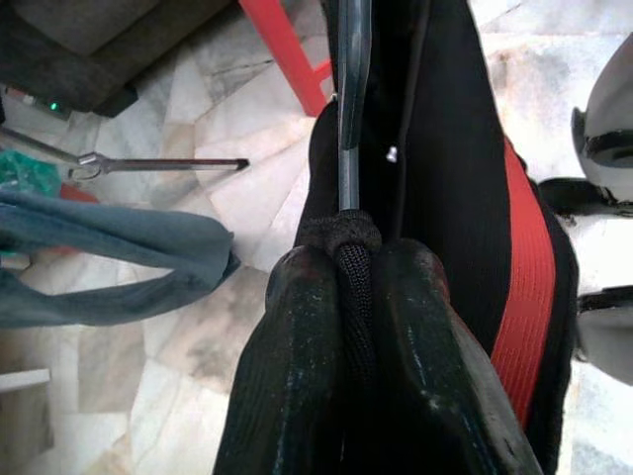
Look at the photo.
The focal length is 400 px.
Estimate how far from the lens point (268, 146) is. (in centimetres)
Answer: Roughly 95.8 cm.
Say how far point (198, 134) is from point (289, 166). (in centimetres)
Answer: Around 28.5 cm, point to point.
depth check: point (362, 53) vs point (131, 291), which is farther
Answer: Farther: point (131, 291)
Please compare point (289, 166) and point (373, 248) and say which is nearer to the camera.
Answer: Point (373, 248) is closest.
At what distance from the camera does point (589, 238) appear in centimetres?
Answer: The camera is 69.6 cm from point (589, 238).
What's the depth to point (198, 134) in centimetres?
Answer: Roughly 103.2 cm from the viewpoint.
